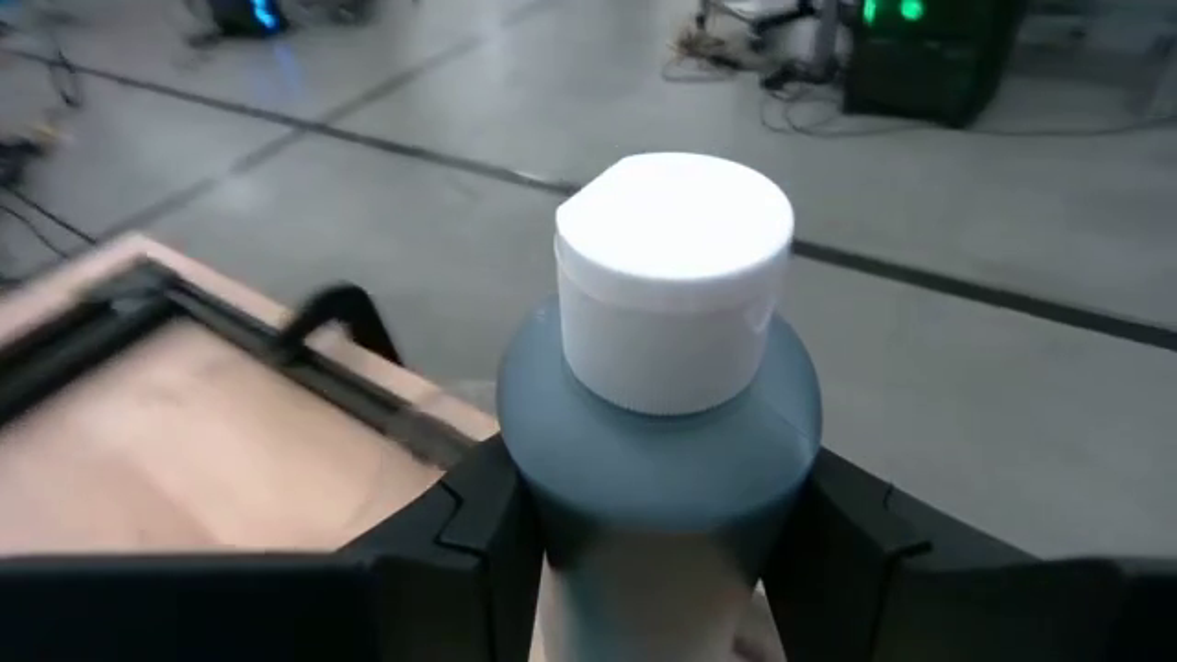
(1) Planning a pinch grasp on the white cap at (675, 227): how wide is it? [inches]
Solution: Approximately 1.0 inches.
